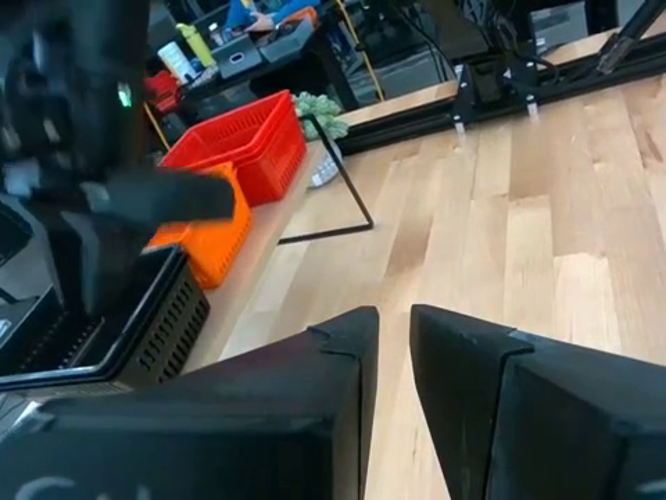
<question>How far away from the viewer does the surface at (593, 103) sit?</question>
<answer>In this image, the depth of the surface at (593, 103) is roughly 67.0 cm.</answer>
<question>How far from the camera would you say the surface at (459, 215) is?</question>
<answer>Seen from the camera, the surface at (459, 215) lies at a depth of 61.5 cm.</answer>
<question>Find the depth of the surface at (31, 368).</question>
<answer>The camera is separated from the surface at (31, 368) by 37.7 cm.</answer>
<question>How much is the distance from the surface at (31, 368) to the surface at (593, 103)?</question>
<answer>A straight line from the surface at (31, 368) to the surface at (593, 103) would be 78.1 cm long.</answer>
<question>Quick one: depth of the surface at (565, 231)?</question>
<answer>In camera coordinates, the surface at (565, 231) has a depth of 50.2 cm.</answer>
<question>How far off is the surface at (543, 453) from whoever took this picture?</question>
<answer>The depth of the surface at (543, 453) is 5.5 cm.</answer>
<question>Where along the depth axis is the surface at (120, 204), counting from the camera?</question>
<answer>The surface at (120, 204) is at a depth of 27.8 cm.</answer>
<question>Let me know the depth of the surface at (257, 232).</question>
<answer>The surface at (257, 232) is at a depth of 48.4 cm.</answer>
